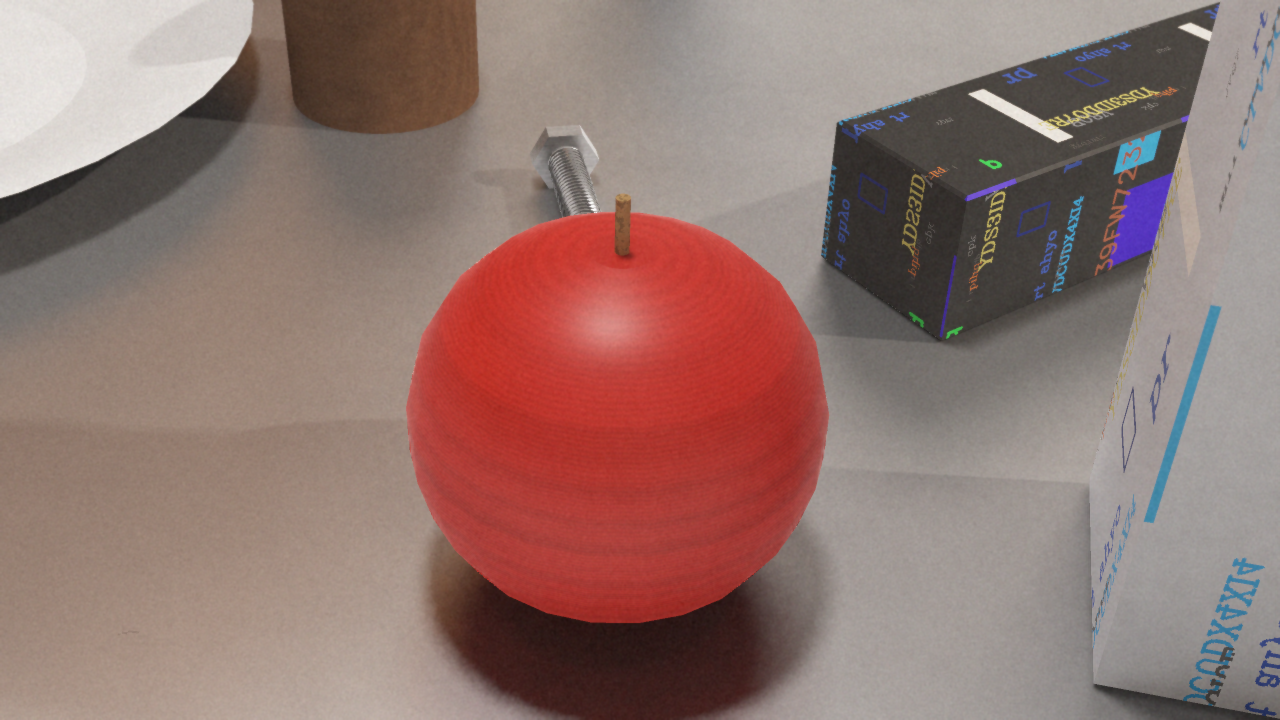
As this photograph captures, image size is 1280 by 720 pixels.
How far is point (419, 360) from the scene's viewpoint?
25.0 centimetres

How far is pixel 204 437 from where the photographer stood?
0.31 metres

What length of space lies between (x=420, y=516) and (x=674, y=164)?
0.15 metres

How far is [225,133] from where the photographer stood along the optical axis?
1.367ft

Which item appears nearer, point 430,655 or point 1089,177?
point 430,655

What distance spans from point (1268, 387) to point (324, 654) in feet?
0.53

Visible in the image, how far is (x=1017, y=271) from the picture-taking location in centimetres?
34.6

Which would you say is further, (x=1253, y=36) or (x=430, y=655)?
(x=430, y=655)

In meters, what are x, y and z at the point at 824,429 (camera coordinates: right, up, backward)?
(0.032, -0.012, -0.253)

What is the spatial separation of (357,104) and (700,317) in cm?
21.0

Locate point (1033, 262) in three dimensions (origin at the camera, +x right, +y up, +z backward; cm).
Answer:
(9.3, 2.3, -34.8)

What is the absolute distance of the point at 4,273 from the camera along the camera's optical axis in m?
0.36

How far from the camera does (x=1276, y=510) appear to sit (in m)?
0.23

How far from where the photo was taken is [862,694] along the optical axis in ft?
0.84

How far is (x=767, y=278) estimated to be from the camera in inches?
9.97

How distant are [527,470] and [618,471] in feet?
0.05

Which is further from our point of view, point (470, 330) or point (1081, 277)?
point (1081, 277)
